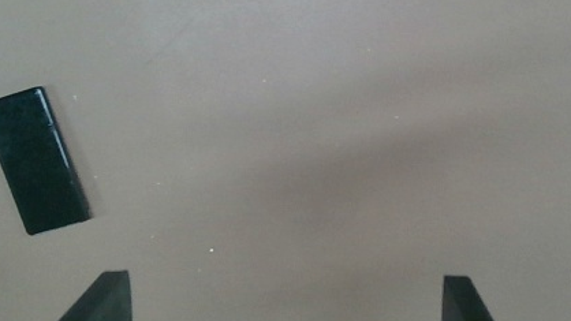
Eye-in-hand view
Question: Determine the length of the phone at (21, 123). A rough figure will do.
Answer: about 157 mm

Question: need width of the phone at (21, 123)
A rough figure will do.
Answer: about 76 mm

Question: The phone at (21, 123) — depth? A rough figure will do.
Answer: about 578 mm

